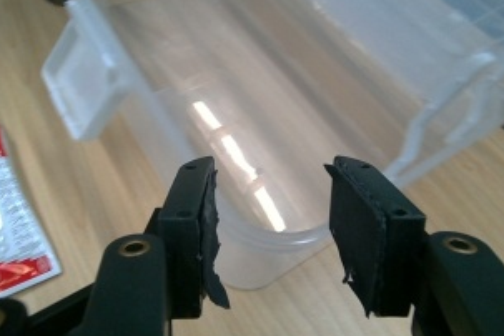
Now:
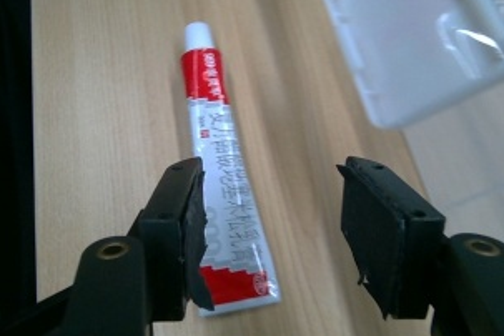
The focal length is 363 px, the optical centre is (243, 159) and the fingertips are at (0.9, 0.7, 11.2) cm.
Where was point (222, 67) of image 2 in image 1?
[0, 135]
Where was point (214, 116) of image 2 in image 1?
out of view
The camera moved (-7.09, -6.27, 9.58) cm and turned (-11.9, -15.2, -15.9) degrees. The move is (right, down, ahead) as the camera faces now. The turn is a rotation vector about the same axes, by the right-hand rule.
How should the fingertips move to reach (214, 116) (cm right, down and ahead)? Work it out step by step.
In image 1: out of view, so can't triangulate
Depth ≈ 15.9 cm
Right of the camera = (x - centre x) * depth / focal length = (214 - 243) * 15.9 / 363 = -1.3 cm
Down from the camera = (y - centre y) * depth / focal length = (116 - 159) * 15.9 / 363 = -1.9 cm
Offset = (right, down, depth) - fingertips = (-1.3, -1.9, 15.9) - (0.9, 0.7, 11.2) = (-2.2, -2.6, 4.7) cm
If I closed now, would that point be between the fingertips? no
